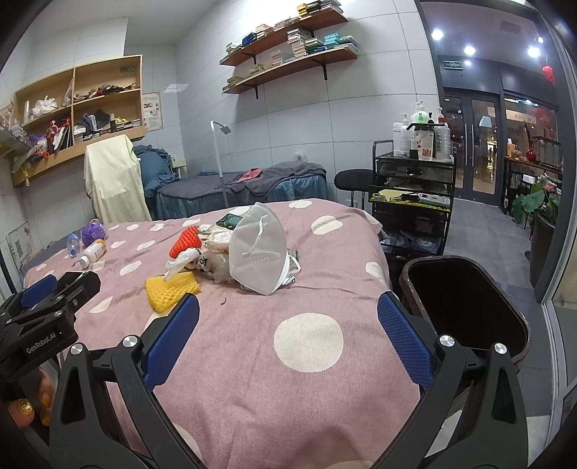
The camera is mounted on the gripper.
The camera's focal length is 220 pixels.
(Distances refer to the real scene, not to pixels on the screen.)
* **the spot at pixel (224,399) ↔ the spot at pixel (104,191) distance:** 172.5 centimetres.
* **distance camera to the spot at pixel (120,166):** 128.1 centimetres.
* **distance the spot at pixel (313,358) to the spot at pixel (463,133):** 450.4 centimetres.
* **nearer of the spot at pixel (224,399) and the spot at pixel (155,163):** The spot at pixel (224,399).
